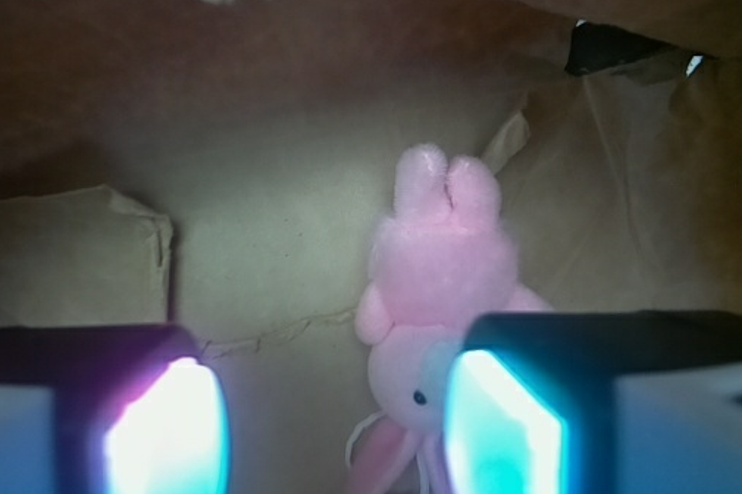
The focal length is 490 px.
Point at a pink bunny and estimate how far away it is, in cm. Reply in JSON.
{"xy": [442, 266], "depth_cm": 12.6}
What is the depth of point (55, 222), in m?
0.154
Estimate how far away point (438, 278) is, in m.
0.125
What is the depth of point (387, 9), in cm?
14.0
